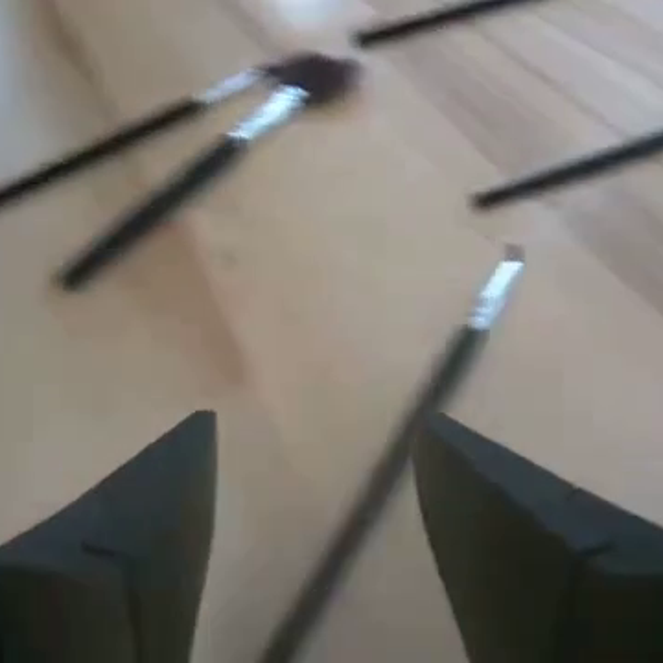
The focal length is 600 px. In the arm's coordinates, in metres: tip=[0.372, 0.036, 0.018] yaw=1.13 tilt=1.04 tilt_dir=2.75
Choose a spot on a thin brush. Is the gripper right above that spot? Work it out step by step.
Thin brush: pixel (328, 577)
Spot straight below the gripper: (322, 510)
Offset right in the picture: about 0.001 m
Offset up in the picture: about -0.015 m
Picture right, in the arm's axes = (cos(yaw), sin(yaw)) = (cos(1.13), sin(1.13)) = (0.427, 0.904)
Picture up, in the arm's axes = (-sin(yaw), cos(yaw)) = (-0.904, 0.427)
Move = offset right * picture right + offset up * picture up = 0.001 * (0.427, 0.904) + (-0.015) * (-0.904, 0.427) = (0.014, -0.006) m
New position = tip + move = (0.372, 0.036) + (0.014, -0.006) = (0.386, 0.030) m
Length of the move = sqrt(0.014^2 + (-0.006)^2) = 0.015 m
Lined up (within 0.02 m)? 0.015 < 0.02, so yes
